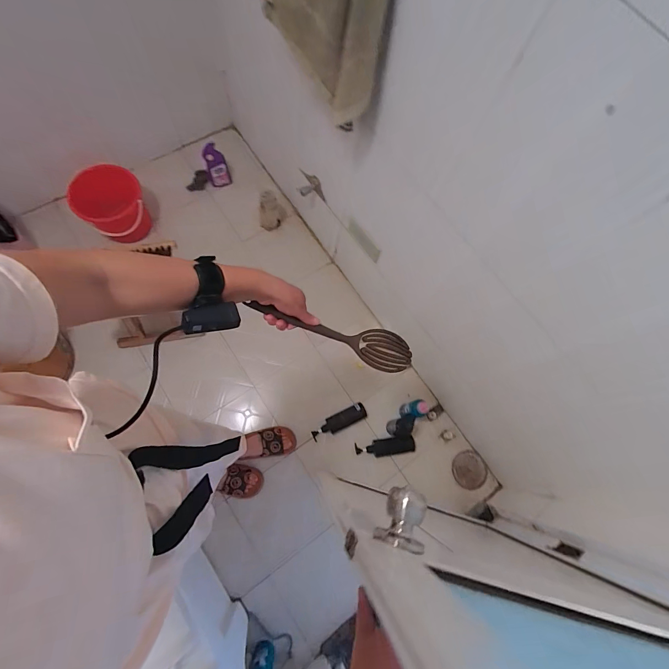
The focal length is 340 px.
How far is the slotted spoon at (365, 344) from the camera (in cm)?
62.8
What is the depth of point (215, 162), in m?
1.37
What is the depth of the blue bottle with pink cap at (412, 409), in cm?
128.0
